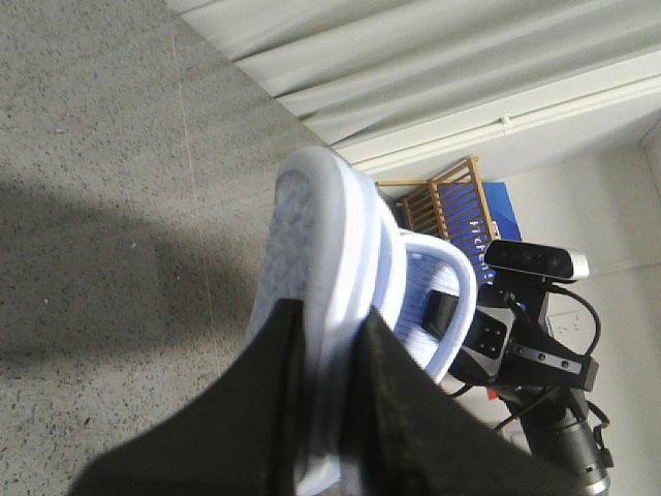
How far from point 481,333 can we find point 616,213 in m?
1.40

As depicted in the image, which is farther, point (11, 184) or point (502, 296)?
point (502, 296)

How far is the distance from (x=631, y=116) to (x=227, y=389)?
4.464 ft

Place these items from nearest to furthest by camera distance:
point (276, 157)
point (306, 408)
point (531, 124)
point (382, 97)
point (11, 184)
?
point (306, 408)
point (11, 184)
point (276, 157)
point (382, 97)
point (531, 124)

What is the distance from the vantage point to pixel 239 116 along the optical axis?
65.5cm

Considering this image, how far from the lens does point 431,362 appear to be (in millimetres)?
227

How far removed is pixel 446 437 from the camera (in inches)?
2.62

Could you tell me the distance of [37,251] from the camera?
314mm

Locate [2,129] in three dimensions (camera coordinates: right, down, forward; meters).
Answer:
(-0.201, -0.058, 0.312)

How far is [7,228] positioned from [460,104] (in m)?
0.82

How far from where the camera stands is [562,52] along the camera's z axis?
0.83 metres

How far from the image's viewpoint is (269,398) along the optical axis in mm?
74

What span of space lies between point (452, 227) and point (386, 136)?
1.651 feet

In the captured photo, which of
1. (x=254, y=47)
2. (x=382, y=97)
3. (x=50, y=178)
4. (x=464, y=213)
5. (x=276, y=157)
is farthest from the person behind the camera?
(x=464, y=213)

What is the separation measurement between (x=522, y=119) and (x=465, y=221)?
40.3 centimetres

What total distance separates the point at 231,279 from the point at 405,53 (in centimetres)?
41.8

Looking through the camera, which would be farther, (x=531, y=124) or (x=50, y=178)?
(x=531, y=124)

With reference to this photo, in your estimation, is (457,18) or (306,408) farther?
(457,18)

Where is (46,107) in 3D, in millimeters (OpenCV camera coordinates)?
(-195, -80, 351)

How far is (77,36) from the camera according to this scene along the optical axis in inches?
15.71

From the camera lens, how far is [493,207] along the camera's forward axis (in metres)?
1.60

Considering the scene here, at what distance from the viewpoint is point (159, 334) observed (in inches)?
15.81

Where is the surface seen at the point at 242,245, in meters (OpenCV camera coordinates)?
(-0.101, 0.023, 0.571)
